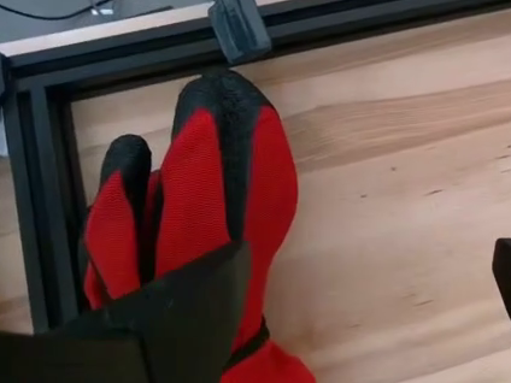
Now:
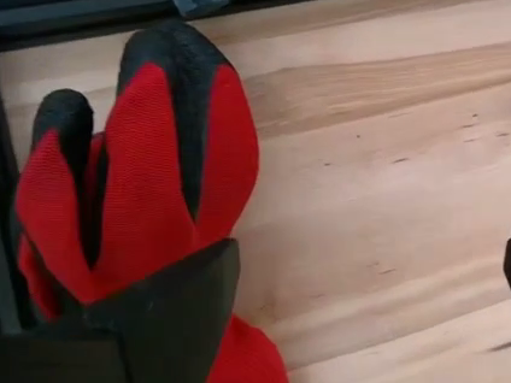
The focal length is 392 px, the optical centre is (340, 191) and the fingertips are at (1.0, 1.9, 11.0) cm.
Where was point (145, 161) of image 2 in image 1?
[194, 196]
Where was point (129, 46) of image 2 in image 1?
[182, 94]
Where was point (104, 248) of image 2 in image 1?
[157, 274]
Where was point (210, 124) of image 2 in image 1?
[252, 161]
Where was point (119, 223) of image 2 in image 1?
[171, 252]
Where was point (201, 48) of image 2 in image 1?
[246, 92]
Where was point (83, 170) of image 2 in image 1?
[142, 204]
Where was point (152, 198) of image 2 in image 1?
[200, 229]
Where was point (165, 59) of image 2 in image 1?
[213, 104]
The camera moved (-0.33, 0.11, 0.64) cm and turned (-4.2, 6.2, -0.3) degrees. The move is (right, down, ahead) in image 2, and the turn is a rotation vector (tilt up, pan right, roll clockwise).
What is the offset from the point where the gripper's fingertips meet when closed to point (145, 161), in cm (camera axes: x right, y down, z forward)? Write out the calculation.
In image 1: (194, 196)
Lens distortion: small
Without the rotation = (194, 196) rotated by (4.2, -6.2, 0.3) degrees = (143, 166)
Disparity in y = 166 − 161 = 5 px, too small to triangulate
Depth ≈ 11.7 cm
Right of the camera = (x − centre x) × depth ÷ focal length = (145 − 340) × 11.7 ÷ 392 = -5.8 cm
Down from the camera = (y − centre y) × depth ÷ focal length = (161 − 191) × 11.7 ÷ 392 = -0.9 cm
Offset = (right, down, depth) − fingertips = (-5.8, -0.9, 11.7) − (1.0, 1.9, 11.0) = (-6.8, -2.8, 0.7) cm
Between the fingers? no
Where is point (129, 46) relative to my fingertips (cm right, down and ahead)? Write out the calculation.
In image 1: (182, 94)
Lens distortion: small
Without the rotation = (182, 94) rotated by (4.2, -6.2, 0.3) degrees = (127, 56)
Disparity in y = 56 − 46 = 10 px
Pixels from centre = 56 − 191 = -135 px
Depth = (focal length × move down − pixels from centre × move ahead) ÷ disparity = (392 × 0.11 − (-135) × 0.64) ÷ 10 = (43.12 − (-86.4)) ÷ 10 = 129.52 ÷ 10 = 13.0 cm
Right of the camera = (x − centre x) × depth ÷ focal length = (129 − 340) × 13.0 ÷ 392 = -7.0 cm
Down from the camera = (y − centre y) × depth ÷ focal length = (46 − 191) × 13.0 ÷ 392 = -4.8 cm
Offset = (right, down, depth) − fingertips = (-7.0, -4.8, 13.0) − (1.0, 1.9, 11.0) = (-8.0, -6.7, 2.0) cm
Between the fingers? no
